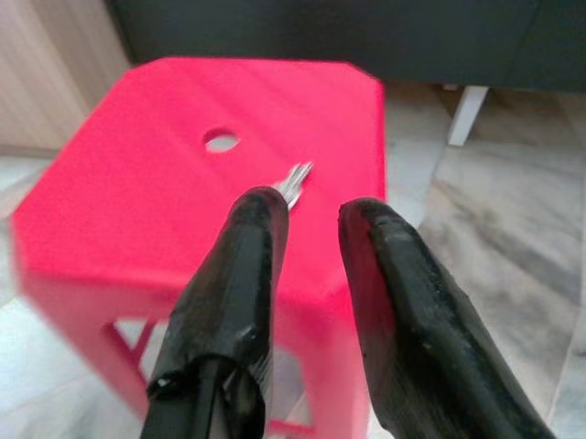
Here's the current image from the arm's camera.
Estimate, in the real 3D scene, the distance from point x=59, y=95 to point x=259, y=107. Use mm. 583 mm
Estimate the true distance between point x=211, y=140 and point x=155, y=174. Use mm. 57 mm
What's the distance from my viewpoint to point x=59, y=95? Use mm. 698 mm
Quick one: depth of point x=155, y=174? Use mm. 264 mm
